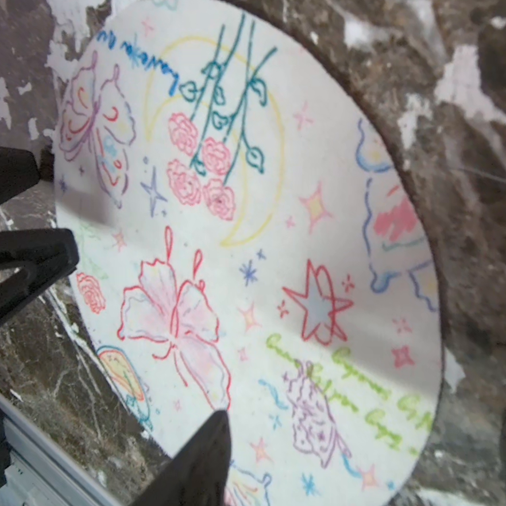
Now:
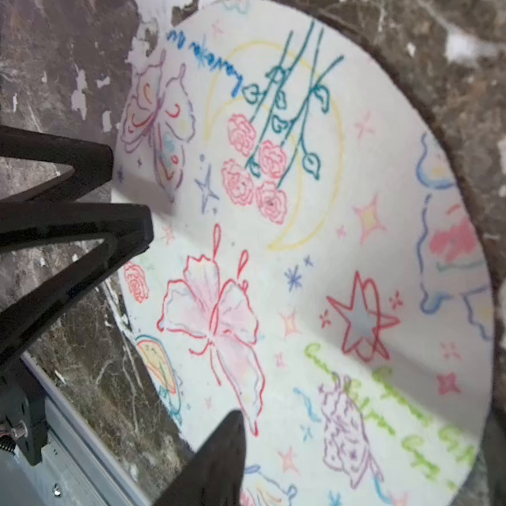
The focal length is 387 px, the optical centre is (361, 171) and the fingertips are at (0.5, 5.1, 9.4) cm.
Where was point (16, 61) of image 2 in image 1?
out of view
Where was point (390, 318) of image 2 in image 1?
[344, 301]
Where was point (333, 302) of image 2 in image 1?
[289, 292]
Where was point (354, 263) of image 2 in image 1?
[305, 252]
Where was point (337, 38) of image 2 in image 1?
[269, 29]
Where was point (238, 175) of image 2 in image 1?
[183, 175]
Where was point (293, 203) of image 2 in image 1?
[241, 198]
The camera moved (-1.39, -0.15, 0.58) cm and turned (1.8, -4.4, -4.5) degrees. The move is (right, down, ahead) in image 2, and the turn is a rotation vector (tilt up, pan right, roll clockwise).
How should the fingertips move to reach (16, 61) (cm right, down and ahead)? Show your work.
In image 1: out of view, so can't triangulate
Depth ≈ 21.2 cm
Right of the camera ≈ -18.9 cm
Down from the camera ≈ -5.6 cm
Offset = (right, down, depth) - fingertips = (-18.9, -5.6, 21.2) - (0.5, 5.1, 9.4) = (-19.4, -10.7, 11.8) cm
Between the fingers? no
